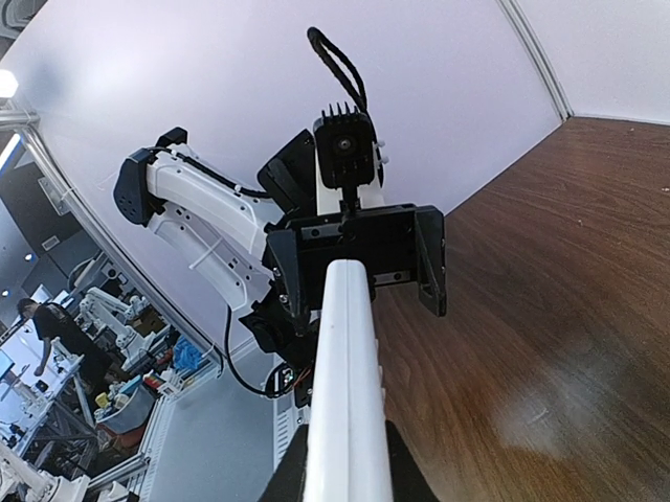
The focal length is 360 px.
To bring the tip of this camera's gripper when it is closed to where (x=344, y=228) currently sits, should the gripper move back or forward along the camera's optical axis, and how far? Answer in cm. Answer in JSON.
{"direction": "forward", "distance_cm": 15.1}

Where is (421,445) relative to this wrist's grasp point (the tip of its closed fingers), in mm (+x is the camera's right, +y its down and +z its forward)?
(84, 151, 235)

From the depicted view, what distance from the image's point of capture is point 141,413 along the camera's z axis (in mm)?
1479

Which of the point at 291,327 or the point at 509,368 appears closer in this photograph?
the point at 509,368

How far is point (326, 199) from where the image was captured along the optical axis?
10.25 inches

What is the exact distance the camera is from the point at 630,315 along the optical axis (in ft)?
0.888

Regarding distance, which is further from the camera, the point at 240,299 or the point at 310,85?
the point at 310,85

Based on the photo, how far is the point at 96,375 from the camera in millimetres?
2824

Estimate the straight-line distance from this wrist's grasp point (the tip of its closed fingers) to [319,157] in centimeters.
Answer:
17.1

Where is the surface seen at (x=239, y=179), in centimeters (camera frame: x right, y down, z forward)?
(-19.3, -13.3, 65.5)

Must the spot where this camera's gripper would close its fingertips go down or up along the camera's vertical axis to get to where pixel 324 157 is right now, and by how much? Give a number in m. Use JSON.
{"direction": "up", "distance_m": 0.113}

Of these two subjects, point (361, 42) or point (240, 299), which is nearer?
point (240, 299)

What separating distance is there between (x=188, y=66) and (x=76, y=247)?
48.1 centimetres

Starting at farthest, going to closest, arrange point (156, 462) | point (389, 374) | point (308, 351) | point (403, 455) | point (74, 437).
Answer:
1. point (74, 437)
2. point (156, 462)
3. point (308, 351)
4. point (389, 374)
5. point (403, 455)

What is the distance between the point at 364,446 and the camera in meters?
0.060

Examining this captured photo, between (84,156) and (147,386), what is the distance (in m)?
1.384

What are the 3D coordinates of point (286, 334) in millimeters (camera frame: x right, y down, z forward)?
(-78, 124, 504)

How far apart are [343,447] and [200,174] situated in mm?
376

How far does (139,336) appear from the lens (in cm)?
122.6

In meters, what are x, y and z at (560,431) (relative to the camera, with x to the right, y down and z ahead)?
(0.194, 0.160, 0.242)

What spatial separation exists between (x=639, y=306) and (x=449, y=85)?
56.4 cm

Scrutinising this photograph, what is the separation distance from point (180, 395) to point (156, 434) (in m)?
0.121

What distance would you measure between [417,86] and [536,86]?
0.316 meters

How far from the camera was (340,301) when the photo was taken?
114 mm

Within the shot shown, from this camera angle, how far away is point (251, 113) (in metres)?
0.621

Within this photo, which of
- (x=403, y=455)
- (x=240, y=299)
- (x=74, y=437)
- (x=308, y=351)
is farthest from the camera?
(x=74, y=437)

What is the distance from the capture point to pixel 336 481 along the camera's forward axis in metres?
0.052
